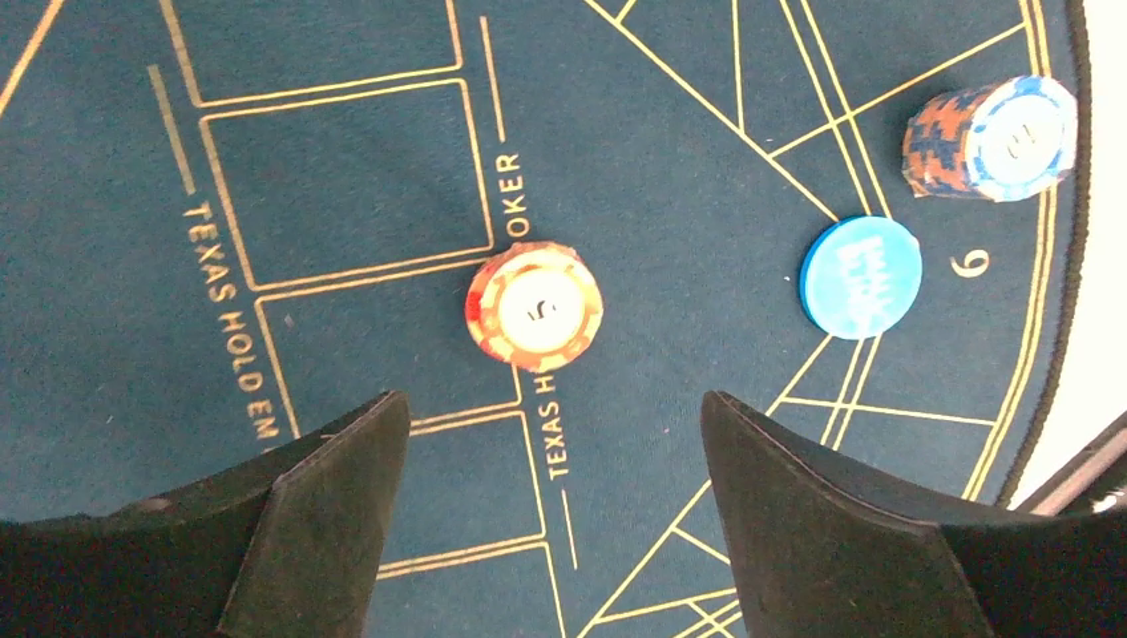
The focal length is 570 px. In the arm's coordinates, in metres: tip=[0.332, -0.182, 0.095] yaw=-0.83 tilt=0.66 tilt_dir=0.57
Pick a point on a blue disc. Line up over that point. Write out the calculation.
Blue disc: at (863, 266)
Going straight down, the gripper lands at: (542, 351)
Error right in the picture ≈ 0.131 m
Error up in the picture ≈ 0.024 m
Picture right, in the arm's axes = (cos(yaw), sin(yaw)) = (cos(-0.83), sin(-0.83)) = (0.675, -0.738)
Picture up, in the arm's axes = (-sin(yaw), cos(yaw)) = (0.738, 0.675)
Move = error right × picture right + error up × picture up = 0.131 × (0.675, -0.738) + 0.024 × (0.738, 0.675) = (0.106, -0.080) m
New position = tip + move = (0.332, -0.182) + (0.106, -0.080) = (0.438, -0.262) m
Length of the move = √(0.106² + (-0.080)²) = 0.133 m
Lined up to begin with (within 0.02 m)? 0.133 ≥ 0.02, so no
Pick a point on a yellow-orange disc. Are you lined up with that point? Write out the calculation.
Yellow-orange disc: at (533, 299)
Going straight down, the gripper lands at: (542, 351)
Error right in the picture ≈ -0.003 m
Error up in the picture ≈ 0.018 m
Picture right, in the arm's axes = (cos(yaw), sin(yaw)) = (cos(-0.83), sin(-0.83)) = (0.675, -0.738)
Picture up, in the arm's axes = (-sin(yaw), cos(yaw)) = (0.738, 0.675)
Move = error right × picture right + error up × picture up = -0.003 × (0.675, -0.738) + 0.018 × (0.738, 0.675) = (0.011, 0.014) m
New position = tip + move = (0.332, -0.182) + (0.011, 0.014) = (0.343, -0.168) m
Length of the move = √(0.011² + 0.014²) = 0.018 m
Lined up (within 0.02 m)? 0.018 < 0.02, so yes
